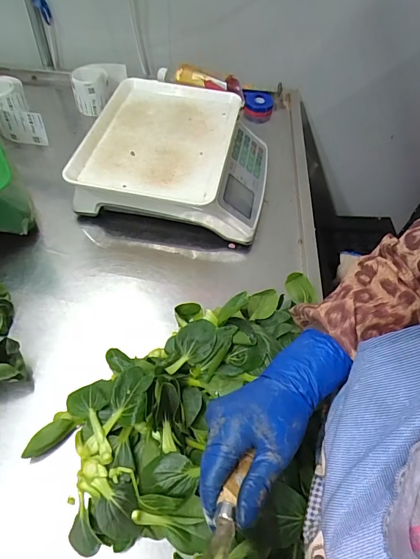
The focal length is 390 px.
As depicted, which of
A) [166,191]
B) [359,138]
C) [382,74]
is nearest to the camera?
[166,191]

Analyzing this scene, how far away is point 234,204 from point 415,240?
26.8cm

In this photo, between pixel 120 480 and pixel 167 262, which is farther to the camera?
pixel 167 262

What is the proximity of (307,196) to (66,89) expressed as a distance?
568 millimetres

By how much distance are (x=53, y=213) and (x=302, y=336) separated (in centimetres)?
44.4

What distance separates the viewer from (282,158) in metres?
0.688

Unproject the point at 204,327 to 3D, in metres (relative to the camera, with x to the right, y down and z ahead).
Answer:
(-0.006, 0.054, 0.438)

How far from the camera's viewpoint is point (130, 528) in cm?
36.4

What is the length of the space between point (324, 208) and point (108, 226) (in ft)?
2.315

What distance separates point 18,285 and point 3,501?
0.870 feet

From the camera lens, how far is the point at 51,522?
14.81 inches

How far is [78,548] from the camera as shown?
0.366m

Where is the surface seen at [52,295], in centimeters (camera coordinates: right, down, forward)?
(-21.1, 2.1, 52.4)

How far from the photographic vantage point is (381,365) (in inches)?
9.82

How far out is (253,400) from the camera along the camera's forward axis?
1.004ft

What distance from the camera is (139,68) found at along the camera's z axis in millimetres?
840

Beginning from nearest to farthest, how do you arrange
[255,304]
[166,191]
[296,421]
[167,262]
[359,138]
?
[296,421], [255,304], [166,191], [167,262], [359,138]

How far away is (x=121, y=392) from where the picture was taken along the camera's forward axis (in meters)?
0.424

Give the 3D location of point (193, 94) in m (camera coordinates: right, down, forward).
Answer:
(-0.028, -0.313, 0.659)

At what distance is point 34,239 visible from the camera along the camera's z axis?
0.577 meters

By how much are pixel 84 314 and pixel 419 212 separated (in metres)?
0.912

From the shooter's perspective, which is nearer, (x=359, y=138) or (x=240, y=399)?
(x=240, y=399)

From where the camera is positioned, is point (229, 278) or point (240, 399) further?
point (229, 278)
